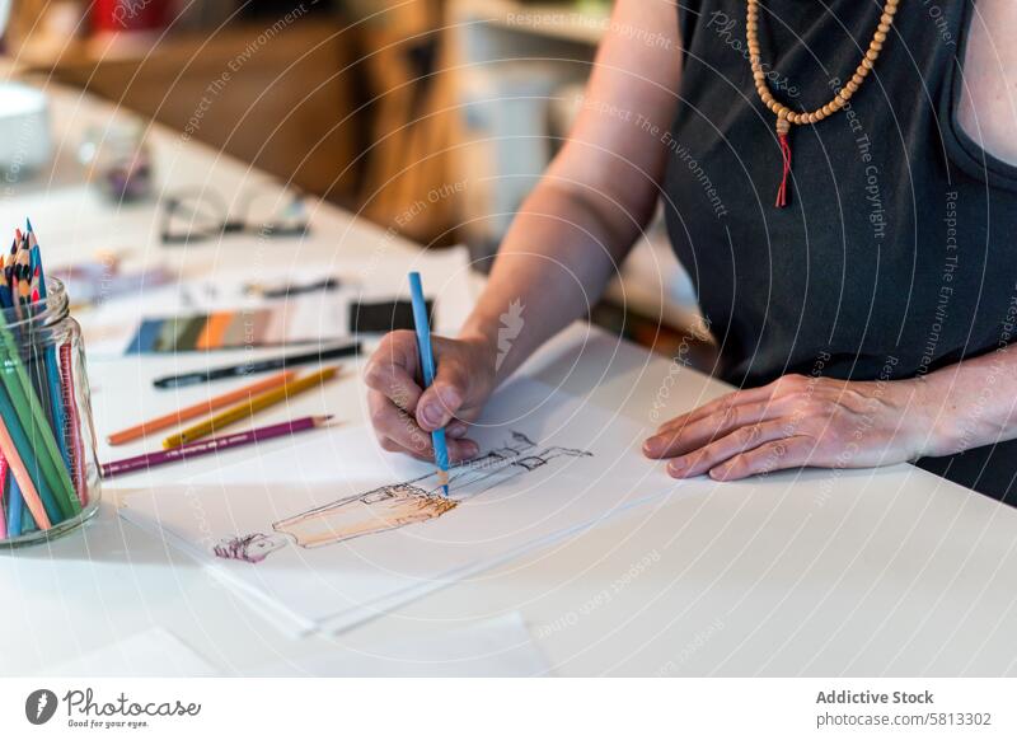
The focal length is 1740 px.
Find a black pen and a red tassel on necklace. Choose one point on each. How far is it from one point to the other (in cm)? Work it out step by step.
Black pen: pixel (257, 365), depth ≈ 130.5 cm
Red tassel on necklace: pixel (786, 158), depth ≈ 124.2 cm
Difference across the image ≈ 41.3 cm
Depth difference = 130.5 − 124.2 = 6.3 cm
Distance = √(difference across the image² + depth difference²) = √(41.3² + 6.3²) = 41.8 cm
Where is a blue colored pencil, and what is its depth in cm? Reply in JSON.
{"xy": [48, 354], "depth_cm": 104.9}
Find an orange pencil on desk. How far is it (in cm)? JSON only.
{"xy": [200, 408], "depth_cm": 123.2}
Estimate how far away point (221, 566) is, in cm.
103.1
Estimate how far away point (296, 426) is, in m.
1.194
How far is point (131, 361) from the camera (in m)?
1.326
